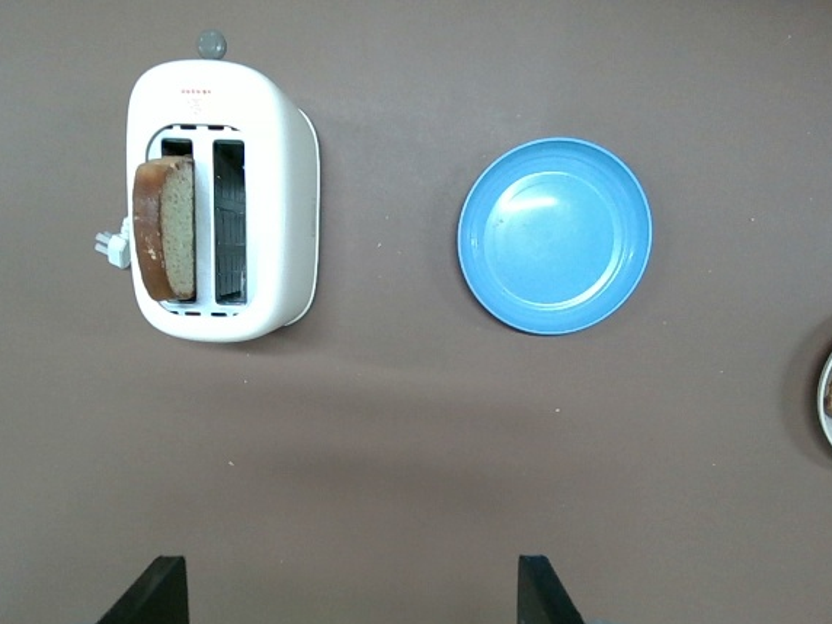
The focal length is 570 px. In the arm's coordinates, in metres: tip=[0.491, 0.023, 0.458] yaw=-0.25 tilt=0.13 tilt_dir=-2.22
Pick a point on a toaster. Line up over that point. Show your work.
Toaster: at (213, 109)
Spot straight below the gripper: (402, 323)
Offset right in the image ≈ -0.137 m
Offset up in the image ≈ 0.194 m
Image right, in the arm's axes = (cos(yaw), sin(yaw)) = (cos(-0.25), sin(-0.25)) = (0.969, -0.247)
Image up, in the arm's axes = (-sin(yaw), cos(yaw)) = (0.247, 0.969)
Move = offset right × image right + offset up × image up = -0.137 × (0.969, -0.247) + 0.194 × (0.247, 0.969) = (-0.085, 0.222) m
New position = tip + move = (0.491, 0.023) + (-0.085, 0.222) = (0.406, 0.245) m
Length of the move = √((-0.085)² + 0.222²) = 0.238 m
Lined up before the move (within 0.02 m)? 0.238 ≥ 0.02, so no
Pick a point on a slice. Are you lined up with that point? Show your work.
Slice: at (163, 182)
Spot straight below the gripper: (402, 323)
Offset right in the image ≈ -0.157 m
Offset up in the image ≈ 0.135 m
Image right, in the arm's axes = (cos(yaw), sin(yaw)) = (cos(-0.25), sin(-0.25)) = (0.969, -0.247)
Image up, in the arm's axes = (-sin(yaw), cos(yaw)) = (0.247, 0.969)
Move = offset right × image right + offset up × image up = -0.157 × (0.969, -0.247) + 0.135 × (0.247, 0.969) = (-0.119, 0.170) m
New position = tip + move = (0.491, 0.023) + (-0.119, 0.170) = (0.372, 0.193) m
Length of the move = √((-0.119)² + 0.170²) = 0.208 m
Lined up (within 0.02 m)? 0.208 ≥ 0.02, so no
